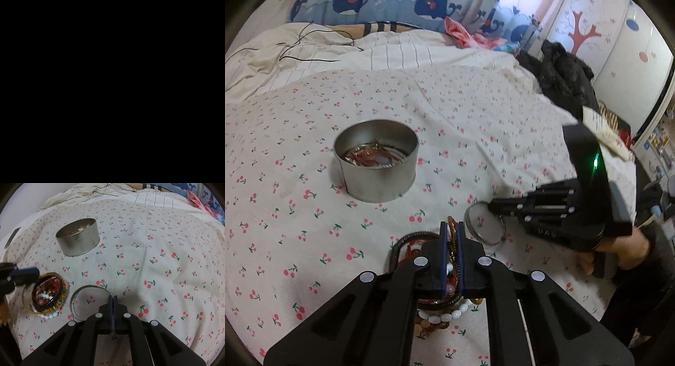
4 cm — is point (493, 299) closer than that to the camera?
Answer:
Nope
20 cm — is point (405, 74) closer than that to the camera?
Answer:
Nope
30 cm — is point (348, 262) closer than that to the camera?
Answer:
Yep
20 cm — is point (384, 80) closer than that to the camera?
Answer:
Nope
30 cm — is the striped white quilt at pixel (365, 62) closer than that to the camera?
Answer:
Nope
6 cm — is point (425, 268) closer than that to the camera?
Answer:
Nope
How much further from the camera does point (372, 131) appear to be than point (428, 290)? Report lengths in centimetres.
Answer:
14.6 cm
